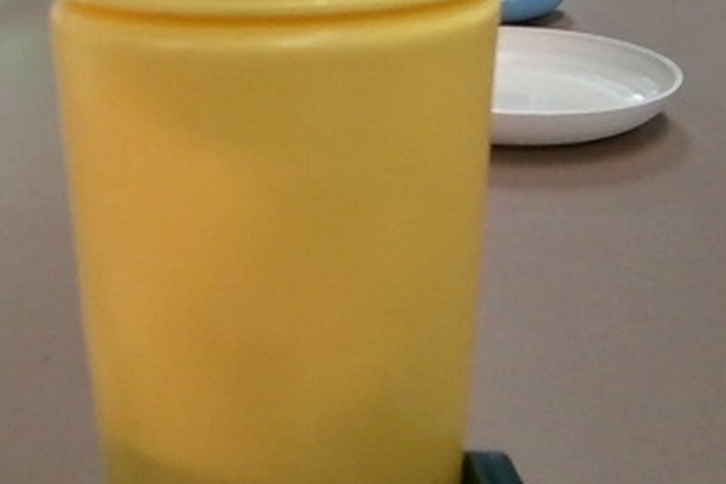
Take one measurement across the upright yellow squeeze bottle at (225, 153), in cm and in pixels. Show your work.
Physical size ≈ 5.7 cm
Endpoints: (65, 153), (489, 153)
Size in the image = 489 - 65 = 424 px
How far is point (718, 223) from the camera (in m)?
0.366
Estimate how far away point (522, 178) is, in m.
0.416
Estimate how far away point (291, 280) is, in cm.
10.7
